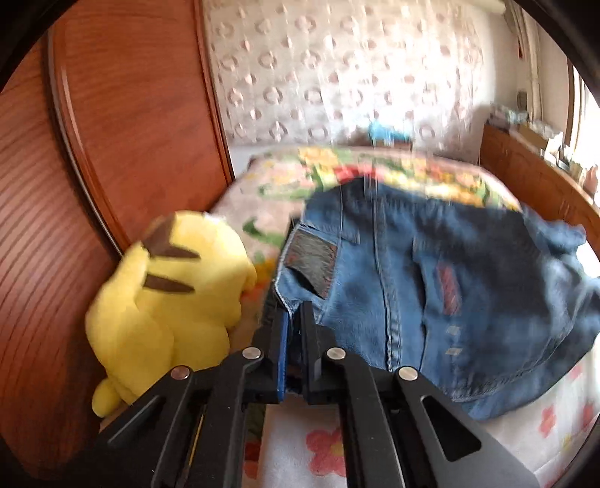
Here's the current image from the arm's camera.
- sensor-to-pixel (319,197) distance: 23.7 centimetres
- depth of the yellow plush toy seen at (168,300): 30.6 centimetres
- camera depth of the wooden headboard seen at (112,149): 36.9 centimetres
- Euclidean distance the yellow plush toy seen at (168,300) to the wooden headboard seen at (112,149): 38.5 centimetres
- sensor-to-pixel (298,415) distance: 12.6 centimetres
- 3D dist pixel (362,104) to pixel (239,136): 101.8 centimetres
